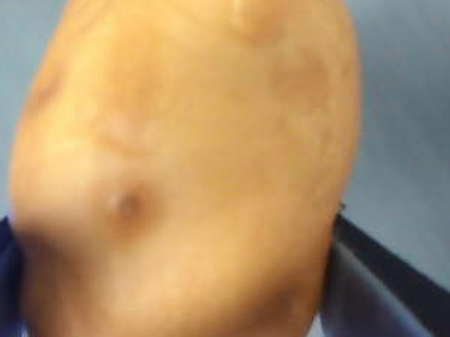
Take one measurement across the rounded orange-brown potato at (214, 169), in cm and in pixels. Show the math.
Real span ~ 5.3 cm
Endpoints: (20, 122), (339, 199)
Apparent span = sqrt((339 - 20)**2 + (199 - 122)**2) = 328 px
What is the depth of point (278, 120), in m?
0.099
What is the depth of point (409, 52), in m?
0.357
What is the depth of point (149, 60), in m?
0.095
